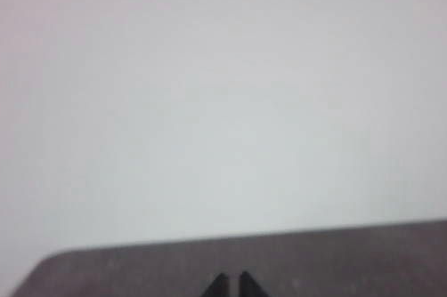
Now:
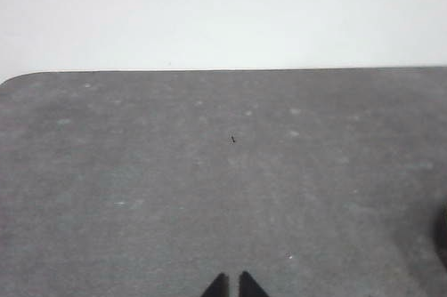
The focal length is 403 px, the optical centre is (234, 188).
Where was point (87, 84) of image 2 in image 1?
[111, 263]
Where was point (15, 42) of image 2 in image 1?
[50, 228]
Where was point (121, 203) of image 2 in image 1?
out of view
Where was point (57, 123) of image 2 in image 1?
out of view
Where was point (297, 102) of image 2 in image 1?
[298, 272]
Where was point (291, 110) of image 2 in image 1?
[293, 283]
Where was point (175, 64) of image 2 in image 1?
[188, 235]
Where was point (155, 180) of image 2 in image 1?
out of view
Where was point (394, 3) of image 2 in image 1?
[374, 175]
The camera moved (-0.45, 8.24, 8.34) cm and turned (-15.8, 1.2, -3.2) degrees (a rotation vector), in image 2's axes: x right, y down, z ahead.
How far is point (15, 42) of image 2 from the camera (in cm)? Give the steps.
In image 1: (50, 228)
Lens distortion: small
Without the rotation = (50, 228) rotated by (15.8, -1.2, 3.2) degrees = (38, 105)
Disparity in y = 105 - 42 = 63 px
Pixels from centre = 105 - 188 = -83 px
Depth = (focal length * move down - pixels from centre * move ahead) / disparity = (403 * 8.24 - (-83) * 8.34) / 63 = (3320.72 - (-692.22)) / 63 = 4012.94 / 63 = 63.7 cm
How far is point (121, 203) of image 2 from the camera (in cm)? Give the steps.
In image 1: out of view, so can't triangulate
Depth by eye ~ 36.3 cm
